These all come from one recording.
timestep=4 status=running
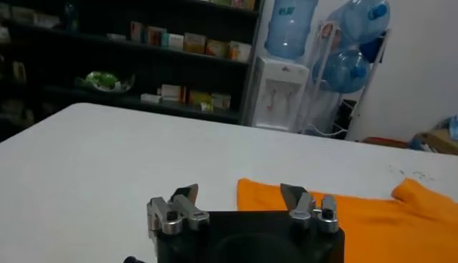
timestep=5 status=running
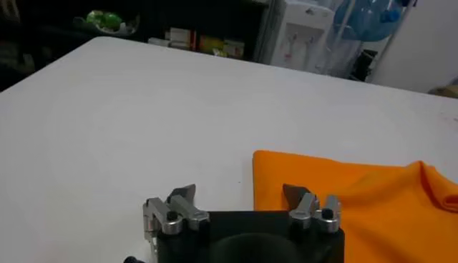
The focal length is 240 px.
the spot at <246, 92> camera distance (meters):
0.46
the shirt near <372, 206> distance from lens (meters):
0.26
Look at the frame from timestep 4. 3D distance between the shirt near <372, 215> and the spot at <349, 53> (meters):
1.39
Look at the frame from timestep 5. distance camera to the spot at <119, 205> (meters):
0.22
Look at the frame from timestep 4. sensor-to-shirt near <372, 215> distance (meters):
0.40
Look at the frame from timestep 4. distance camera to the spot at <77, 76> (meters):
1.71
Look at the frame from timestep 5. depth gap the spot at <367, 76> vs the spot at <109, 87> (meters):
1.35
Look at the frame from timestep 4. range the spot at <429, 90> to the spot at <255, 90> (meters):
1.52
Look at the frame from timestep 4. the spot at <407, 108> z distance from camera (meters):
1.99
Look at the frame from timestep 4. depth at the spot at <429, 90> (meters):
1.93
